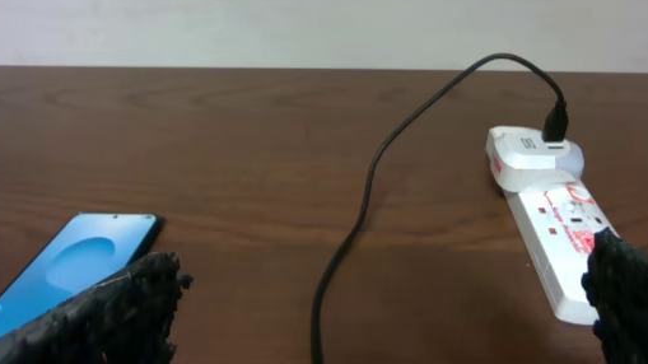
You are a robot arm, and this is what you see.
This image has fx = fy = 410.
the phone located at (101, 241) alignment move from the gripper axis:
0.205 metres left, 0.134 metres down
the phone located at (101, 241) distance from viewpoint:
0.313 metres
